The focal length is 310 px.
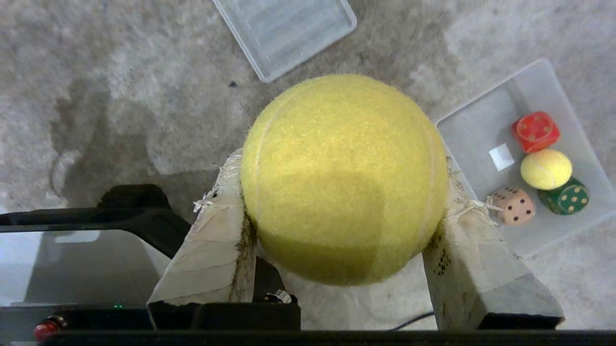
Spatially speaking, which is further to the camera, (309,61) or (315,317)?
(315,317)

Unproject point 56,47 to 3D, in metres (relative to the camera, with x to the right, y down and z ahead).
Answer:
(-0.447, -0.226, 0.540)

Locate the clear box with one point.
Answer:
[481, 120]

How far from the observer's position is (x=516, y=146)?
0.525m

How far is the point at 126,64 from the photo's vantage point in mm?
538

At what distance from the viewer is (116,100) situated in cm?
55.2

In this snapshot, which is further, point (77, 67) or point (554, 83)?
point (77, 67)

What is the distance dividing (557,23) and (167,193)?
0.719 m

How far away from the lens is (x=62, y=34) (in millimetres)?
535

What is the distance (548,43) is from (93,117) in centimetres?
78.7

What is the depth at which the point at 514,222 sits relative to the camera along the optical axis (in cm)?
49.9

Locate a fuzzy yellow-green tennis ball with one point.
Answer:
(344,178)

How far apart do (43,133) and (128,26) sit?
0.858 ft

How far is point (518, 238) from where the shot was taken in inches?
20.76

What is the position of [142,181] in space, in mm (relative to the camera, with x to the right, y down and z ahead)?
(-314, 12, 579)

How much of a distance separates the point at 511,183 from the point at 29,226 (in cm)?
69.1

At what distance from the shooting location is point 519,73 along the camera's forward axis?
1.605ft

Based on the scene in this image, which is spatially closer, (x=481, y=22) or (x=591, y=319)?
(x=481, y=22)

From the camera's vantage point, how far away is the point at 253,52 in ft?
1.693
